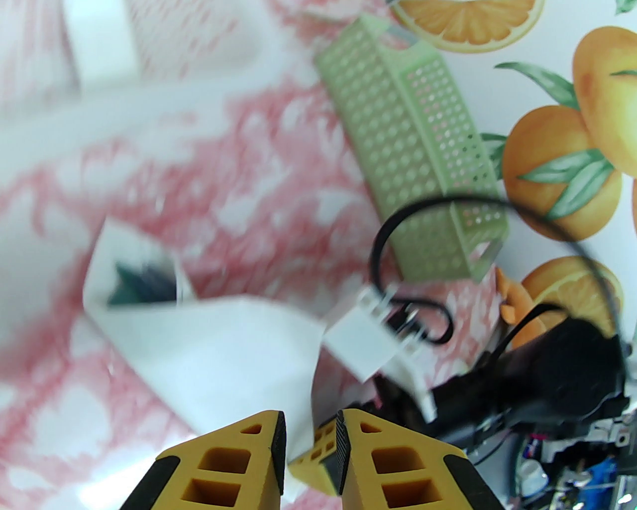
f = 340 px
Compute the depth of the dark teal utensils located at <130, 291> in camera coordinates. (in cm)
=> That's 17.3 cm.
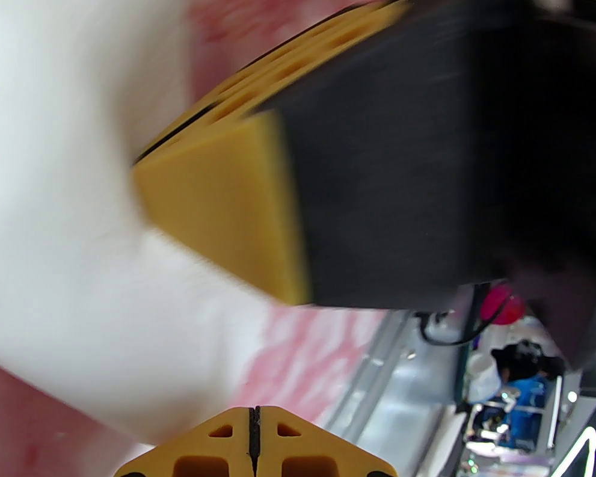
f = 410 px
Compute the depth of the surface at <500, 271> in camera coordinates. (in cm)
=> That's 8.0 cm.
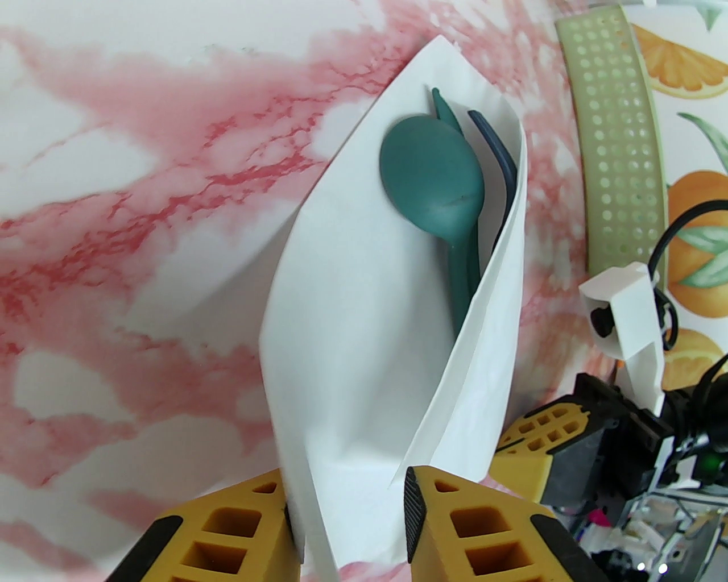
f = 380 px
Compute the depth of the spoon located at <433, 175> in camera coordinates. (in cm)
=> That's 11.9 cm.
